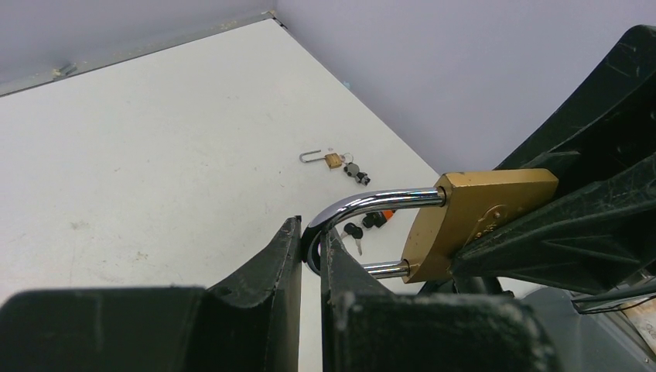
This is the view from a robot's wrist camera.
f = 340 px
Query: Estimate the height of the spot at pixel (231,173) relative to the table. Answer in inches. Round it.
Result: 0 inches
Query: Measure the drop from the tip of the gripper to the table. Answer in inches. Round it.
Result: 16 inches
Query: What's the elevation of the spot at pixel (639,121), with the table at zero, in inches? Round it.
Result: 19 inches
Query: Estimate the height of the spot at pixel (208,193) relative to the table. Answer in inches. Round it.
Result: 0 inches
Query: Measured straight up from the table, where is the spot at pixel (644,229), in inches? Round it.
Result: 18 inches
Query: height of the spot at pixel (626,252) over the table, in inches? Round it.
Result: 17 inches
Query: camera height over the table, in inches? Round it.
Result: 21 inches
